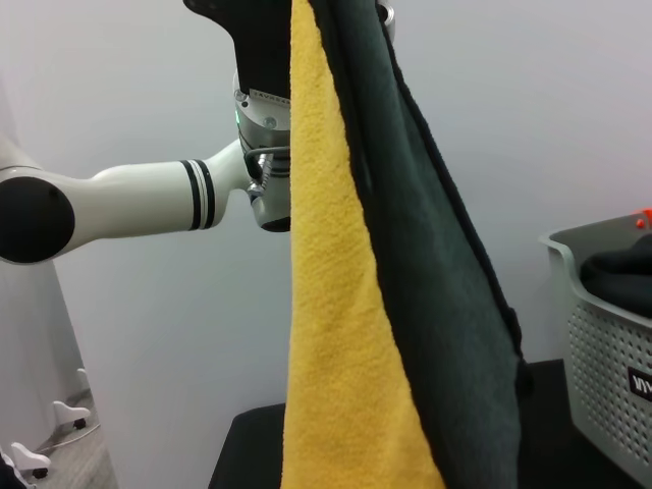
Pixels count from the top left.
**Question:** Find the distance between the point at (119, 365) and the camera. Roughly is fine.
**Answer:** 79cm

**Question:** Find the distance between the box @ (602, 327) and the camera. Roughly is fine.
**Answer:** 48cm

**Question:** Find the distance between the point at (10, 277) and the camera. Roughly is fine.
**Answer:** 261cm

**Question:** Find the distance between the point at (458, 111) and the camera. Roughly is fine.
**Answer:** 70cm

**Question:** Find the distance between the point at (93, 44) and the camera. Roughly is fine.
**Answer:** 71cm

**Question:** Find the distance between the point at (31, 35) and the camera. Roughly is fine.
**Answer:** 71cm

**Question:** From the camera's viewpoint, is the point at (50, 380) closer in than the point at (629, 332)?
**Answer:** No

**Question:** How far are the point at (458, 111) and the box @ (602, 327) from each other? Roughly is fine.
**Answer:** 31cm

